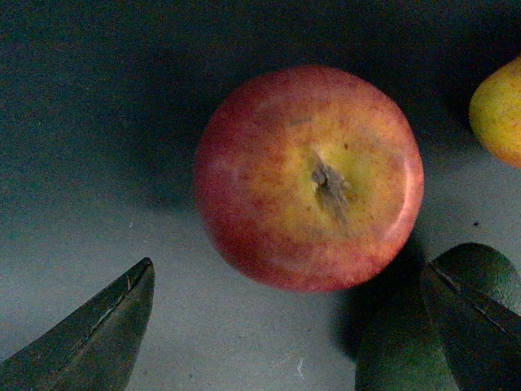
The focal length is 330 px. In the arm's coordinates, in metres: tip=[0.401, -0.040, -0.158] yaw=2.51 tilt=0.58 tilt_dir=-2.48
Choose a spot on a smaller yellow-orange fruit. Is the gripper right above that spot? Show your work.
Smaller yellow-orange fruit: at (498, 111)
Spot straight below the gripper: (286, 272)
Gap right in the image: about 0.090 m
Gap up in the image: about 0.061 m
Image right, in the arm's axes = (cos(yaw), sin(yaw)) = (cos(2.51), sin(2.51)) = (-0.807, 0.590)
Image up, in the arm's axes = (-sin(yaw), cos(yaw)) = (-0.590, -0.807)
Move = gap right * image right + gap up * image up = 0.090 * (-0.807, 0.590) + 0.061 * (-0.590, -0.807) = (-0.109, 0.004) m
Goal = tip + move = (0.401, -0.040) + (-0.109, 0.004) = (0.292, -0.036) m
Length of the move = sqrt((-0.109)^2 + 0.004^2) = 0.109 m
Lined up (within 0.02 m)? 0.109 >= 0.02, so no
